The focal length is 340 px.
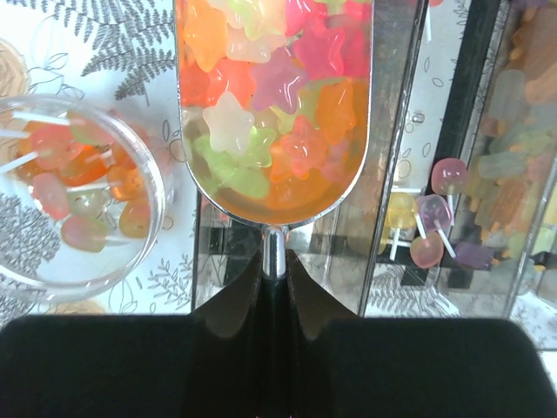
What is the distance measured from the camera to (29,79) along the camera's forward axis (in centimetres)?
17.1

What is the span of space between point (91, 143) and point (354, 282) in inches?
6.82

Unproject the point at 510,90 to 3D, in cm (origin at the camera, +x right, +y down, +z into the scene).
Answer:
(13.9, -7.4, 20.3)

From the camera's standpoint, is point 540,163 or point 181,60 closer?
point 181,60

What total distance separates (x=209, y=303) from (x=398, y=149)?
0.16 meters

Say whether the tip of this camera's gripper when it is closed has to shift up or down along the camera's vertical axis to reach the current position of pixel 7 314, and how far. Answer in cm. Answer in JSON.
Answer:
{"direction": "down", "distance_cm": 4.2}

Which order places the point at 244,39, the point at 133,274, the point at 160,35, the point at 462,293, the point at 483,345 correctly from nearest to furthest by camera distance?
the point at 483,345 < the point at 244,39 < the point at 160,35 < the point at 133,274 < the point at 462,293

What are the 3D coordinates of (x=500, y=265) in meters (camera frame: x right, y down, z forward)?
(0.155, 0.036, 0.236)

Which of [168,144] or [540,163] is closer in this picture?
[168,144]

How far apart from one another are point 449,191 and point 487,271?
0.234ft

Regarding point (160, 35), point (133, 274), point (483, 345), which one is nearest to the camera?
point (483, 345)

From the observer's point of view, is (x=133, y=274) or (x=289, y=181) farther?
(x=133, y=274)

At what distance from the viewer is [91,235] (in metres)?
0.19

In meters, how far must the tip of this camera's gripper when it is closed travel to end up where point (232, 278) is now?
0.07

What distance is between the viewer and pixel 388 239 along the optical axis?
0.22 metres

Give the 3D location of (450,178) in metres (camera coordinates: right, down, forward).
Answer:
(0.107, -0.021, 0.211)

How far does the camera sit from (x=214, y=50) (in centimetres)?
10.2

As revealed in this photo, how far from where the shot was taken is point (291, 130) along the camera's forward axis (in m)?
0.11

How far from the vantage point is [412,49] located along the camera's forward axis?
0.623 feet

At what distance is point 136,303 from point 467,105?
23.5 centimetres

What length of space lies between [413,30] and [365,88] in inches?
4.48

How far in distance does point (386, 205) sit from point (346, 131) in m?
0.12

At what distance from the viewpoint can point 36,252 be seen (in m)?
0.20

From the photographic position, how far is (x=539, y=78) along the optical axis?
194 mm

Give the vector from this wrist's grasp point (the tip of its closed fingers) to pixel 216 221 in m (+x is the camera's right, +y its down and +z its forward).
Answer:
(-0.036, -0.014, 0.054)

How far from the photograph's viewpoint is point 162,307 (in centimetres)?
21.5

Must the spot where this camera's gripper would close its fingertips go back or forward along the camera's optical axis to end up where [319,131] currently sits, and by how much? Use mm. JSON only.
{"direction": "back", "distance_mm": 41}
